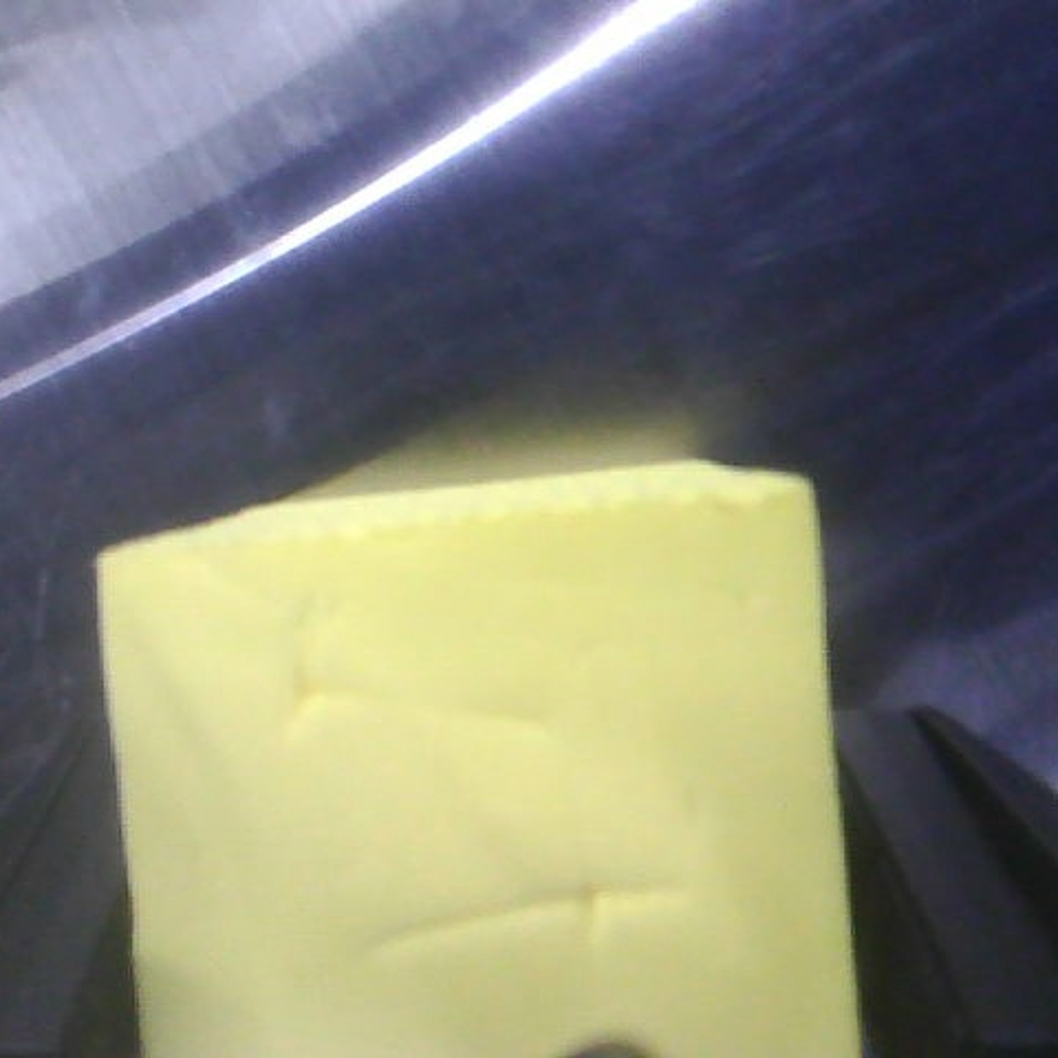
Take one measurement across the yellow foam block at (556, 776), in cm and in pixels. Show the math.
Actual span ≈ 5.3 cm
Endpoints: (125, 813), (830, 754)
Span in pixels = √((830 − 125)² + (813 − 754)²) = 707 px
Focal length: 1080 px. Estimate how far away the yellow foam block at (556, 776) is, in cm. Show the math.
Depth = focal length × actual span / span in pixels = 1080 × 5.3 / 707 = 8.1 cm
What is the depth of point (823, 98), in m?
0.135
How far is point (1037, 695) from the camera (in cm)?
14.4
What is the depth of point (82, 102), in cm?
14.1
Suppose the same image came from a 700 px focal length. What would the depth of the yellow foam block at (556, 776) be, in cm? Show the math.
Depth = focal length × actual span / span in pixels = 700 × 5.3 / 707 = 5.2 cm
